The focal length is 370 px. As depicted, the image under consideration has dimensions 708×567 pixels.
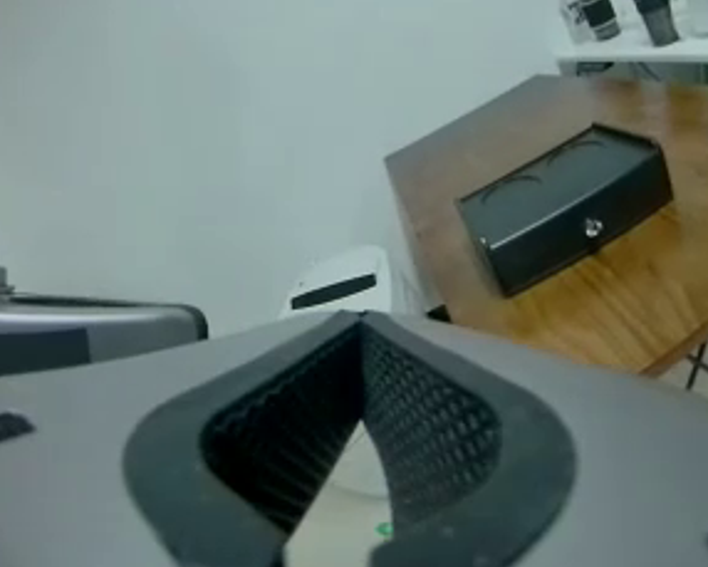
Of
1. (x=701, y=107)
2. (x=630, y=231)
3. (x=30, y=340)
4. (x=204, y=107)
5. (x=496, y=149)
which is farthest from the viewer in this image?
(x=204, y=107)

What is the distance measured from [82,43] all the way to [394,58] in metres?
1.07

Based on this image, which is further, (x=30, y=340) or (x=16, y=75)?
(x=16, y=75)

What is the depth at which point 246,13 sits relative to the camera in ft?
2.92

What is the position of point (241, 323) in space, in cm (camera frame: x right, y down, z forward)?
(-42.5, 16.3, 147.4)

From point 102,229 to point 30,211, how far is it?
0.36 metres

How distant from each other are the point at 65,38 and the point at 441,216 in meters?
1.35

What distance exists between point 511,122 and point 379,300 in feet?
1.86

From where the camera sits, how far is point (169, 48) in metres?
0.94

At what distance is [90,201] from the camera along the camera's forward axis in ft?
4.01

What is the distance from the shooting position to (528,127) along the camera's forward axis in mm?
749

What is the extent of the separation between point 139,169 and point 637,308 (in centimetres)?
136.1

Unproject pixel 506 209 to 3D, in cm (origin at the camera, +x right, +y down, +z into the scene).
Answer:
(18.6, -8.2, 43.6)

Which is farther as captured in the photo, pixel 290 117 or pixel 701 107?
pixel 290 117

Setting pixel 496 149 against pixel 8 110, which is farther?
pixel 8 110

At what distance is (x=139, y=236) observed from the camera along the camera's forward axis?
1.29 m

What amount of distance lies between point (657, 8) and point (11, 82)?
2047 millimetres

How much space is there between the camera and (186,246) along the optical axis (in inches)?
51.33

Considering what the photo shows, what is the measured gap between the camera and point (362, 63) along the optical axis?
3.208ft

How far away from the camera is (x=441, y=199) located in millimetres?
717

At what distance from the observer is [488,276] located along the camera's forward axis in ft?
1.57

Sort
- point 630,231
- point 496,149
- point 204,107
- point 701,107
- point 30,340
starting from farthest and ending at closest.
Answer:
point 204,107, point 496,149, point 701,107, point 630,231, point 30,340

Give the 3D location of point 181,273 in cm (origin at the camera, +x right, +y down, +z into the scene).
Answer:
(-63.2, -0.9, 136.4)
